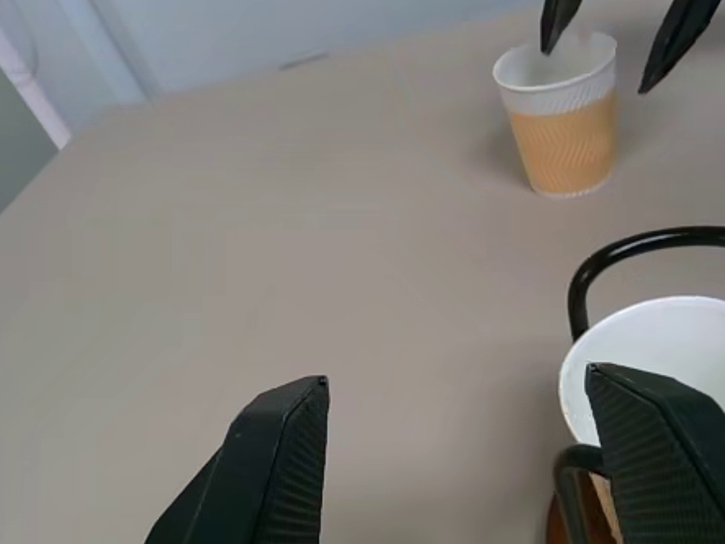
[INFO] pixel column 547, row 126 z distance from camera: 0.377 m
[INFO] pixel column 10, row 208 distance to camera: 0.701 m
[INFO] depth order pixel column 473, row 172 vs pixel column 650, row 408 - farther: pixel column 473, row 172
[INFO] Euclidean pixel column 473, row 172–pixel column 547, row 126: 0.078 m
[INFO] measured depth of pixel column 657, row 398: 0.079 m
[INFO] range to pixel column 275, row 515: 0.069 m
[INFO] range to pixel column 696, row 438: 0.071 m
